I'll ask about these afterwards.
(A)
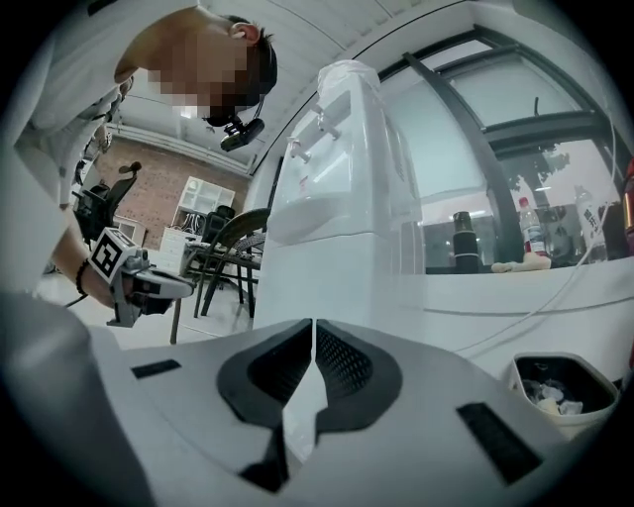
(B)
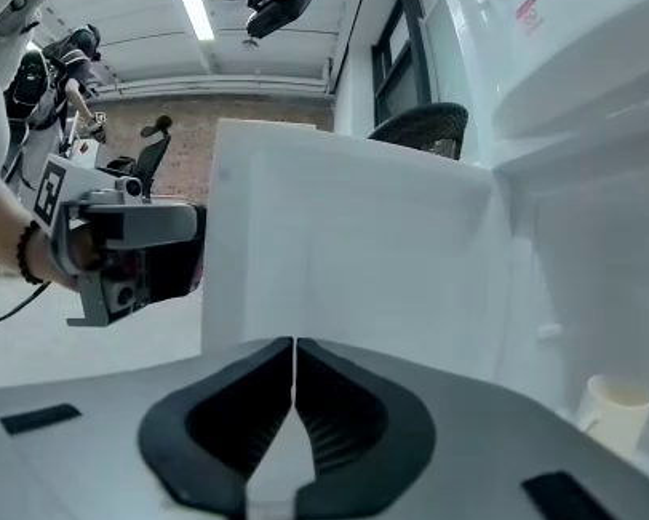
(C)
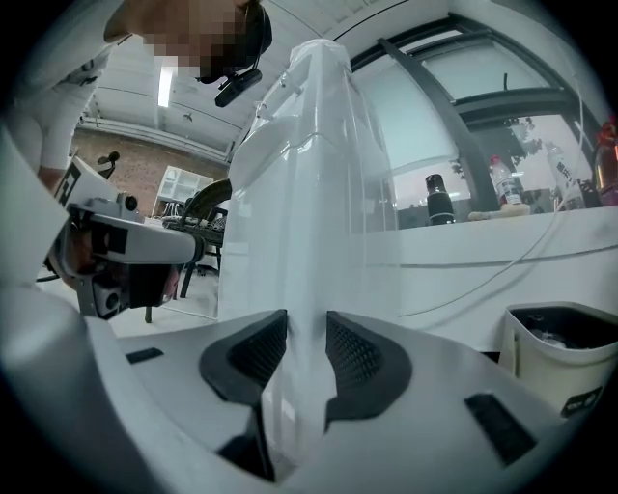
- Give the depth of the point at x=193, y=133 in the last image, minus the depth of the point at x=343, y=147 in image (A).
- 2.03m
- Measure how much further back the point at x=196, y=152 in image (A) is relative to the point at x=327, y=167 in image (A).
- around 2.07m
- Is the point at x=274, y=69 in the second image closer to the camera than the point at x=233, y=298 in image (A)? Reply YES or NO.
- NO
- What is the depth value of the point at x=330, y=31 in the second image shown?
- around 2.15m
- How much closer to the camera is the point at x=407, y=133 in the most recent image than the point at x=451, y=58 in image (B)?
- 0.42m
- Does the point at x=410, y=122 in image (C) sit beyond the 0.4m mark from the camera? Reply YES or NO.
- YES
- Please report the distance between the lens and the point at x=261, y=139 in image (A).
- around 2.57m
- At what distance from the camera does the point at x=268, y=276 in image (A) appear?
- around 0.30m
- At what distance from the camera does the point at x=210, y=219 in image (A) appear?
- around 1.66m
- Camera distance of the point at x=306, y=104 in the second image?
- around 3.19m
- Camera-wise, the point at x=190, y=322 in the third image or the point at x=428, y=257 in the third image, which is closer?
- the point at x=428, y=257 in the third image
